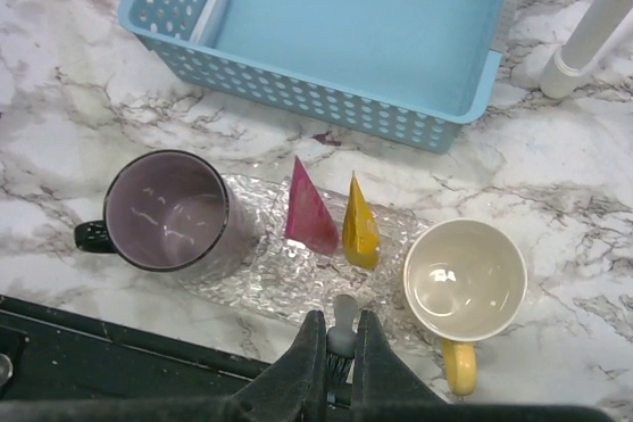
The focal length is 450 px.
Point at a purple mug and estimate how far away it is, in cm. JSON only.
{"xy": [168, 208], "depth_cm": 38.2}
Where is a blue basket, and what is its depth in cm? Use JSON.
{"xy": [341, 47], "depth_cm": 42.6}
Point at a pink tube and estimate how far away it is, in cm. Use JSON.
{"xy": [307, 206], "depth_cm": 27.3}
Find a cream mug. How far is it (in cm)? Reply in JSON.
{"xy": [466, 280], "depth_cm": 37.8}
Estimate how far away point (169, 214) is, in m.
0.39
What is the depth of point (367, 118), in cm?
37.6
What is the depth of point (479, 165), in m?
0.41
